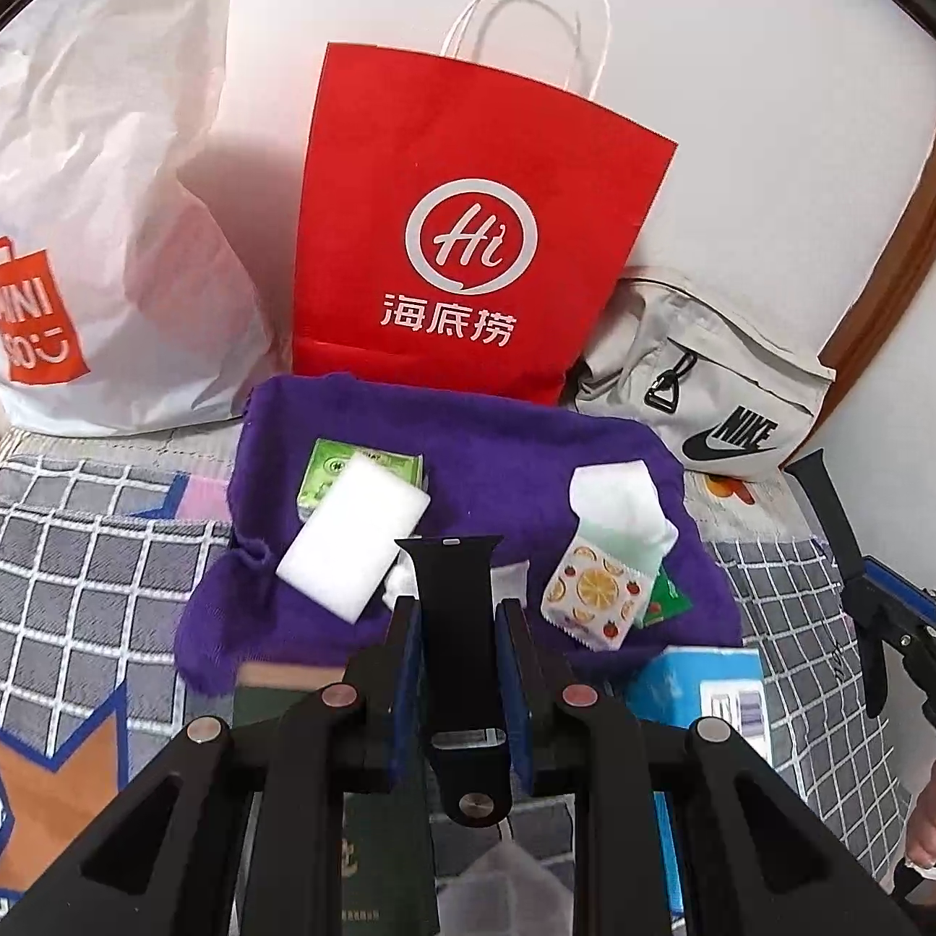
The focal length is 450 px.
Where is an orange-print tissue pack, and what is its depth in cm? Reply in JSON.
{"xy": [598, 590], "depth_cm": 27.6}
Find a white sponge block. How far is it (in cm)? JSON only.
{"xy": [355, 546], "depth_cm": 22.4}
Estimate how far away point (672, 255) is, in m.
0.381
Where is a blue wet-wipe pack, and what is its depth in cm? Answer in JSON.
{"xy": [717, 705], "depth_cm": 20.3}
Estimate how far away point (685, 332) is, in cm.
33.2
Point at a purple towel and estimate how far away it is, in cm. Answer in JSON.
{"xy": [507, 445], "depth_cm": 35.9}
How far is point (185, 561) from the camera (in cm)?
23.1
